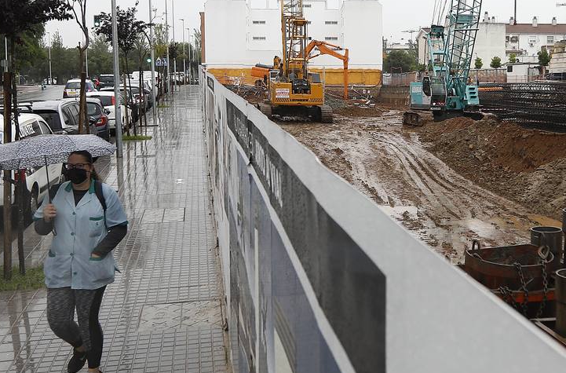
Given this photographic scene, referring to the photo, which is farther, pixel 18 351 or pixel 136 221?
pixel 136 221

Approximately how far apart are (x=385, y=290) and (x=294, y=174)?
3.63 ft

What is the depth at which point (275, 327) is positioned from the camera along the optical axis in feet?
9.35

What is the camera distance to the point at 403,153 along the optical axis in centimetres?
2413

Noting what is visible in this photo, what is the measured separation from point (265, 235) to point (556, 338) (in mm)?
1251

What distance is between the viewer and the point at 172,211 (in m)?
14.0

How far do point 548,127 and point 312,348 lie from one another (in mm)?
21600

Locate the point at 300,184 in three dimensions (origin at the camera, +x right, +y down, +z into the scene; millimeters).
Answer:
(50, -7, 2156)

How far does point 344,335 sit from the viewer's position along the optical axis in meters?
1.52

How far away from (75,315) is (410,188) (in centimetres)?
1207

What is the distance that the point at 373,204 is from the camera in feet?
4.22

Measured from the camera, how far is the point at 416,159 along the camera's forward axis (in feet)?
75.8

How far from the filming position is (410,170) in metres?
21.1

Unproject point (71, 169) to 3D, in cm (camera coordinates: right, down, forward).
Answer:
(-163, -13, 619)

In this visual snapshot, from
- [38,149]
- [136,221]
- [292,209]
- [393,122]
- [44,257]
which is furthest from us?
[393,122]

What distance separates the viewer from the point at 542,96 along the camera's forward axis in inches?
1078

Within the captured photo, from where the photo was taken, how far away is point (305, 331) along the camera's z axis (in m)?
2.08

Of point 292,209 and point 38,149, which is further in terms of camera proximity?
point 38,149

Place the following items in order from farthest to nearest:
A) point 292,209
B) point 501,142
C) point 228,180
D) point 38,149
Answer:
1. point 501,142
2. point 38,149
3. point 228,180
4. point 292,209

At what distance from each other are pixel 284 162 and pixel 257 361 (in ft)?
4.59

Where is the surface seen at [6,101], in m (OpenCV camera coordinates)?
(-3.52, -1.09, 10.30)

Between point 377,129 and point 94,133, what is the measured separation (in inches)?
524

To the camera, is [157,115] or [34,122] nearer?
[34,122]
